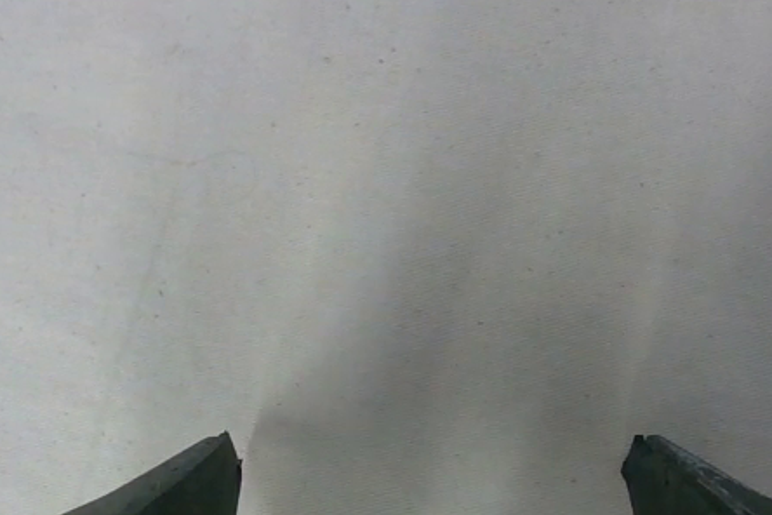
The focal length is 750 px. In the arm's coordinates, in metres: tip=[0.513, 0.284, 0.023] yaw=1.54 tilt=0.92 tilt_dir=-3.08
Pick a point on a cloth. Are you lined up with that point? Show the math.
Cloth: at (385, 207)
Spot straight below the gripper: (436, 447)
Offset right in the image: about -0.011 m
Offset up in the image: about 0.050 m
Image right, in the arm's axes = (cos(yaw), sin(yaw)) = (cos(1.54), sin(1.54)) = (0.031, 1.000)
Image up, in the arm's axes = (-sin(yaw), cos(yaw)) = (-1.000, 0.031)
Move = offset right * image right + offset up * image up = -0.011 * (0.031, 1.000) + 0.050 * (-1.000, 0.031) = (-0.050, -0.009) m
Target = tip + move = (0.513, 0.284) + (-0.050, -0.009) = (0.463, 0.275) m
Length of the move = sqrt((-0.050)^2 + (-0.009)^2) = 0.051 m
Lined up (within 0.02 m)? 0.051 >= 0.02, so no
